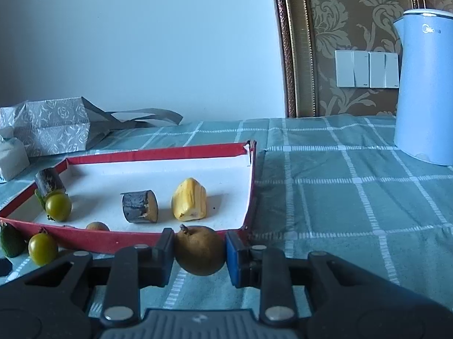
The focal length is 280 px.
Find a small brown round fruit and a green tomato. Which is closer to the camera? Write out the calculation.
Small brown round fruit: at (199, 250), depth ≈ 12.0 cm
Green tomato: at (58, 205), depth ≈ 30.7 cm
Depths: 12.0 < 30.7
Closer: small brown round fruit
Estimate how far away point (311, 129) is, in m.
0.498
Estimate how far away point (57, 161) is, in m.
0.545
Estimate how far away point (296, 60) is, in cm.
57.3
